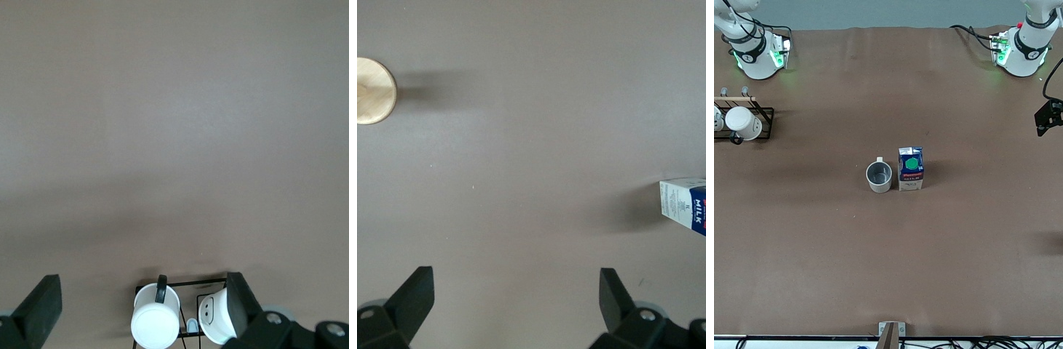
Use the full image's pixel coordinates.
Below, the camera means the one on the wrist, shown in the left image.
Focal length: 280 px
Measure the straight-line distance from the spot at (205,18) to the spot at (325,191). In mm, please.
449 millimetres

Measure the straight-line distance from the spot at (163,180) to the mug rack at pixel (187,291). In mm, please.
261 millimetres

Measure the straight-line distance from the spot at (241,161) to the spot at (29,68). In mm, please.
488 millimetres

